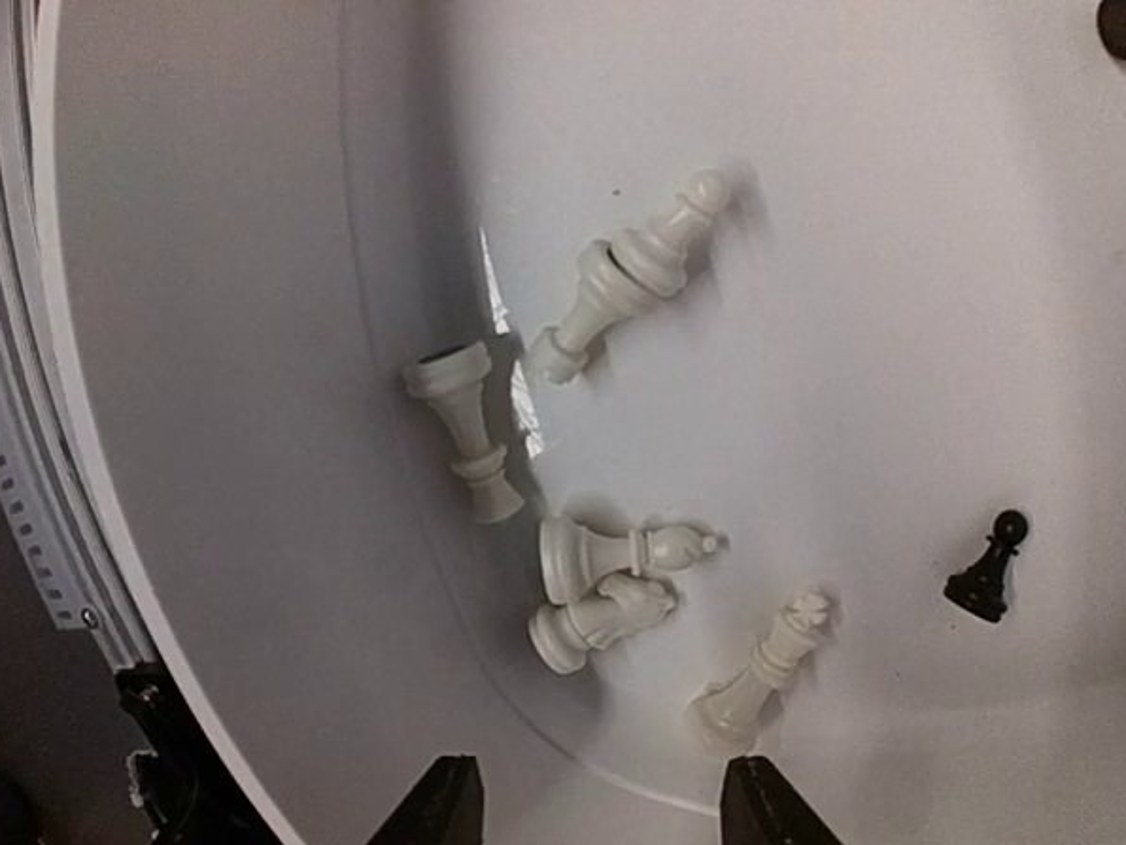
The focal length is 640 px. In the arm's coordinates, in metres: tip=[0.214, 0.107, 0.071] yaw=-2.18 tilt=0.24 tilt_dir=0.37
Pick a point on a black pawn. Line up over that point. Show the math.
Black pawn: at (983, 569)
Spot straight below the gripper: (648, 621)
Gap right in the image ≈ 0.076 m
Gap up in the image ≈ 0.017 m
Image right, in the arm's axes = (cos(yaw), sin(yaw)) = (cos(-2.18), sin(-2.18)) = (-0.572, -0.820)
Image up, in the arm's axes = (-sin(yaw), cos(yaw)) = (0.820, -0.572)
Move = gap right × image right + gap up × image up = 0.076 × (-0.572, -0.820) + 0.017 × (0.820, -0.572) = (-0.030, -0.072) m
New position = tip + move = (0.214, 0.107) + (-0.030, -0.072) = (0.184, 0.035) m
Length of the move = √((-0.030)² + (-0.072)²) = 0.078 m
Lined up already (within 0.02 m)? 0.078 ≥ 0.02, so no
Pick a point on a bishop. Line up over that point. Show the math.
Bishop: at (620, 552)
Spot straight below the gripper: (648, 621)
Gap right in the image ≈ -0.006 m
Gap up in the image ≈ 0.018 m
Image right, in the arm's axes = (cos(yaw), sin(yaw)) = (cos(-2.18), sin(-2.18)) = (-0.572, -0.820)
Image up, in the arm's axes = (-sin(yaw), cos(yaw)) = (0.820, -0.572)
Move = gap right × image right + gap up × image up = -0.006 × (-0.572, -0.820) + 0.018 × (0.820, -0.572) = (0.018, -0.005) m
New position = tip + move = (0.214, 0.107) + (0.018, -0.005) = (0.232, 0.102) m
Length of the move = √(0.018² + (-0.005)²) = 0.019 m
Lined up already (within 0.02 m)? 0.019 < 0.02, so yes
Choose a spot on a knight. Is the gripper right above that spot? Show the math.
Knight: at (601, 622)
Spot straight below the gripper: (648, 621)
Gap right in the image ≈ -0.010 m
Gap up in the image ≈ 0.002 m
Image right, in the arm's axes = (cos(yaw), sin(yaw)) = (cos(-2.18), sin(-2.18)) = (-0.572, -0.820)
Image up, in the arm's axes = (-sin(yaw), cos(yaw)) = (0.820, -0.572)
Move = gap right × image right + gap up × image up = -0.010 × (-0.572, -0.820) + 0.002 × (0.820, -0.572) = (0.007, 0.007) m
New position = tip + move = (0.214, 0.107) + (0.007, 0.007) = (0.221, 0.114) m
Length of the move = √(0.007² + 0.007²) = 0.010 m
Lined up (within 0.02 m)? 0.010 < 0.02, so yes
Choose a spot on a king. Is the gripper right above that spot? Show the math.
King: at (762, 681)
Spot straight below the gripper: (648, 621)
Gap right in the image ≈ 0.028 m
Gap up in the image ≈ -0.014 m
Image right, in the arm's axes = (cos(yaw), sin(yaw)) = (cos(-2.18), sin(-2.18)) = (-0.572, -0.820)
Image up, in the arm's axes = (-sin(yaw), cos(yaw)) = (0.820, -0.572)
Move = gap right × image right + gap up × image up = 0.028 × (-0.572, -0.820) + (-0.014) × (0.820, -0.572) = (-0.027, -0.015) m
New position = tip + move = (0.214, 0.107) + (-0.027, -0.015) = (0.187, 0.092) m
Length of the move = √((-0.027)² + (-0.015)²) = 0.031 m
Lined up (within 0.02 m)? 0.031 ≥ 0.02, so no
